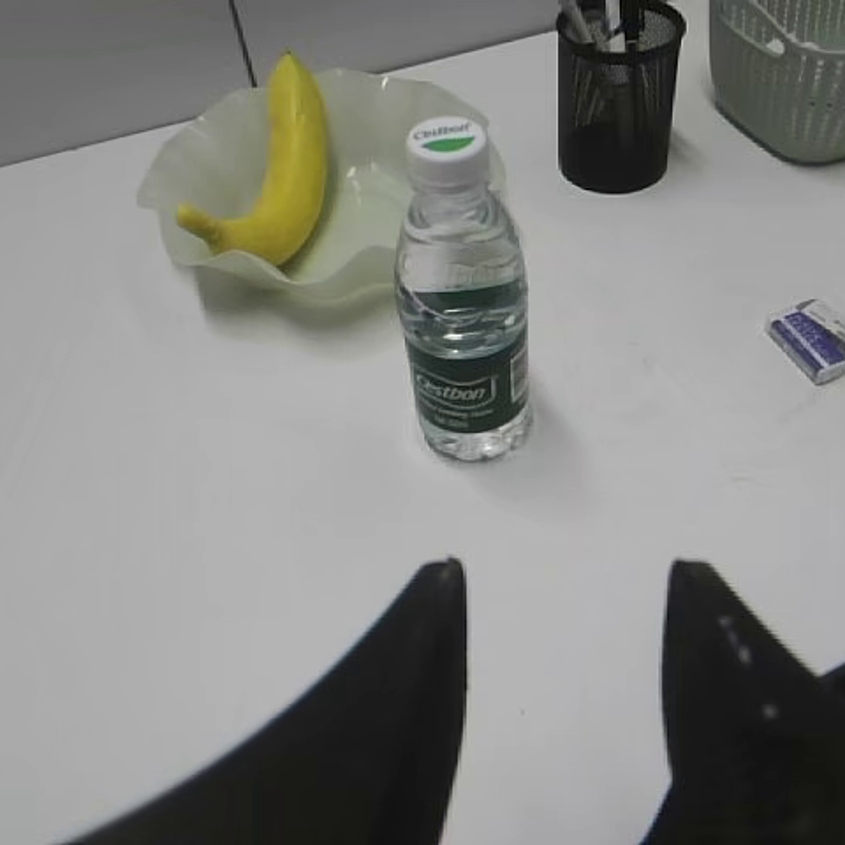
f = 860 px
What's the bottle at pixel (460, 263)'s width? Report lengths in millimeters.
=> About 55 mm
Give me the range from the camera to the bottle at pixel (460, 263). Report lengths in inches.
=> About 13.8 in
